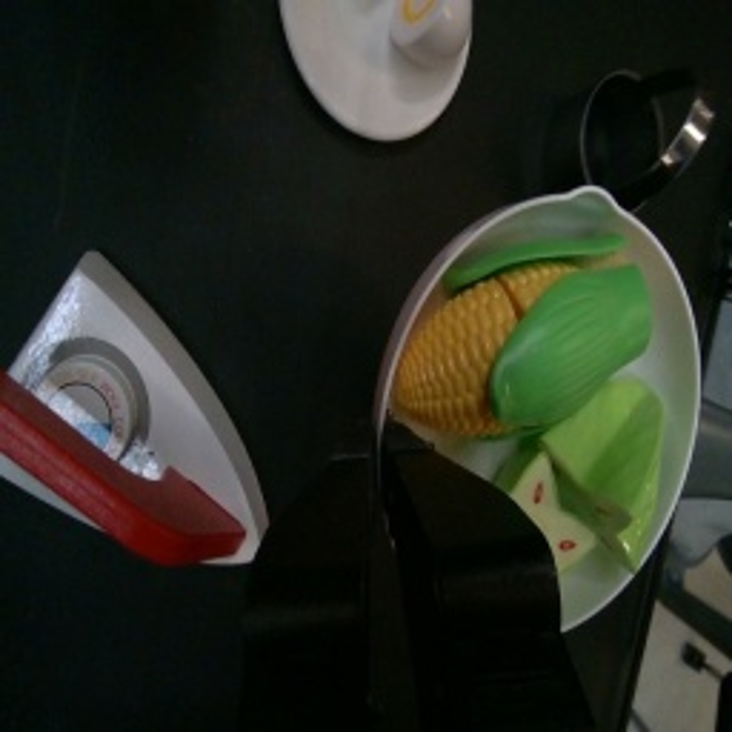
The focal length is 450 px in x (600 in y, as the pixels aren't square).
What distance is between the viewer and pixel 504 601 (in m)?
0.071

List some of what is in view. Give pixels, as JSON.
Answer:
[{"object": "toy iron", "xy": [130, 430]}, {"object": "pot", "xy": [636, 561]}, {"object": "desk", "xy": [172, 172]}]

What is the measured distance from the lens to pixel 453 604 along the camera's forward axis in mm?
71
